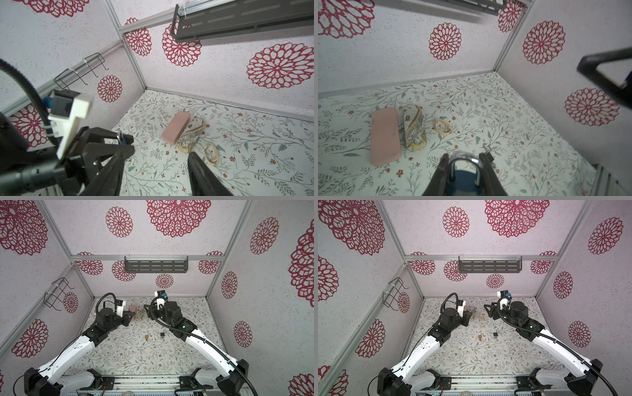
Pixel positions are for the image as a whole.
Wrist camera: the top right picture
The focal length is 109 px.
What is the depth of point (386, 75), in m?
0.484
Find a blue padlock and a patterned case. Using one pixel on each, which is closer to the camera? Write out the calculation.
Blue padlock: at (462, 176), depth ≈ 7.2 cm
Patterned case: at (415, 127), depth ≈ 35.6 cm
Compare the depths: 7.2 < 35.6
Closer: blue padlock
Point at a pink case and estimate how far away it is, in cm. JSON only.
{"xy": [385, 135], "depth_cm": 32.1}
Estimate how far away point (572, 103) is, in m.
0.561
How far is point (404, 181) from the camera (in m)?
0.293
